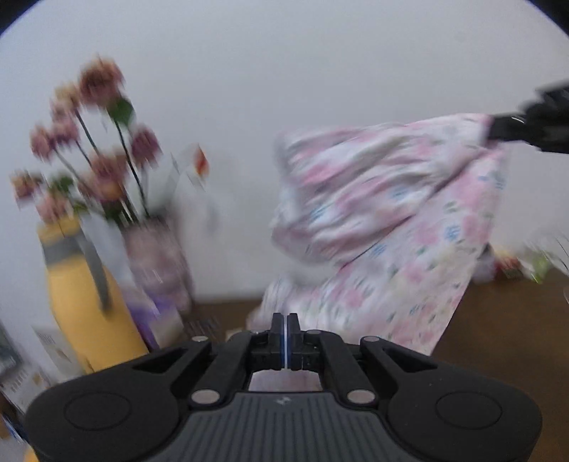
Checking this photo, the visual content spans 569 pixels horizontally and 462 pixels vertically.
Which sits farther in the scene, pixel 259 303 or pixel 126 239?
pixel 259 303

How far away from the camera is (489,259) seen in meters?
0.550

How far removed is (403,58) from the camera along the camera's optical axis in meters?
0.429

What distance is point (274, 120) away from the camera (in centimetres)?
50.3

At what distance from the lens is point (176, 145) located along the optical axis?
0.518 meters

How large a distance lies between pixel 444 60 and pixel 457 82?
66 millimetres

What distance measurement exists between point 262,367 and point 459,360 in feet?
1.427

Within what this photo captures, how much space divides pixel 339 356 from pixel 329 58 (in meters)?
0.590

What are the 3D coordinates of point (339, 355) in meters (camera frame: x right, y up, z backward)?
(0.018, -0.033, -0.083)

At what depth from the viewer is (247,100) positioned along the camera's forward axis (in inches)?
19.03

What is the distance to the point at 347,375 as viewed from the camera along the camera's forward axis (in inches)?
2.75

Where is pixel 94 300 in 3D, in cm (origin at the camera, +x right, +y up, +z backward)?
(-27.3, -6.0, -30.4)

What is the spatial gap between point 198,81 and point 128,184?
0.878 ft

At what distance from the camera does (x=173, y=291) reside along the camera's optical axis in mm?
550

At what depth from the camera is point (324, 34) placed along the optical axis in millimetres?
415

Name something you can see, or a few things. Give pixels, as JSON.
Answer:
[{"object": "floral garment", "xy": [391, 213]}, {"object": "tabletop", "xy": [516, 320]}]

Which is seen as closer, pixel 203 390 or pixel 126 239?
pixel 203 390

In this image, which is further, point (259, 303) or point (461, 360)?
point (259, 303)
